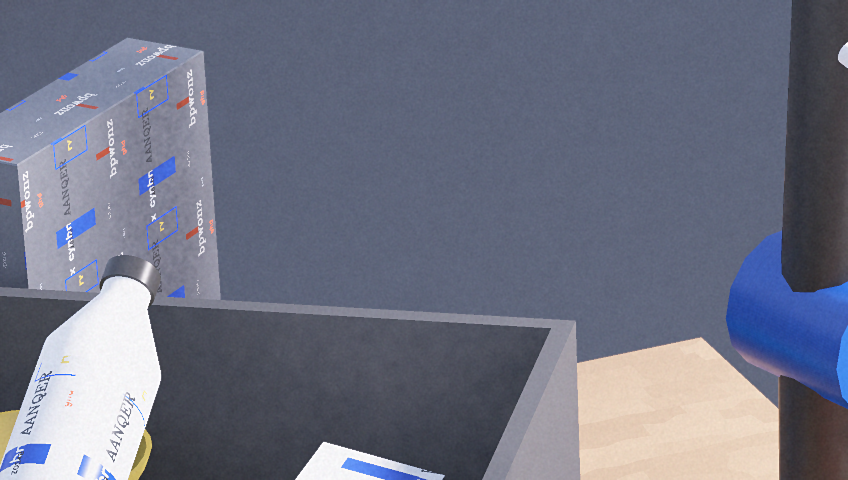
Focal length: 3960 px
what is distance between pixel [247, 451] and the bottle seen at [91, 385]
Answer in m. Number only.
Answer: 0.2
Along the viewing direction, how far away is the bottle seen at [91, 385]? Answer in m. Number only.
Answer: 2.0
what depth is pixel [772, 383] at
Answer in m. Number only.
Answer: 4.0
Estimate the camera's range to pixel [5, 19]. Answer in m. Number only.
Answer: 5.0
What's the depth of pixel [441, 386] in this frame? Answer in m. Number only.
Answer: 2.2
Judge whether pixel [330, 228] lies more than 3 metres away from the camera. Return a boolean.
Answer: True
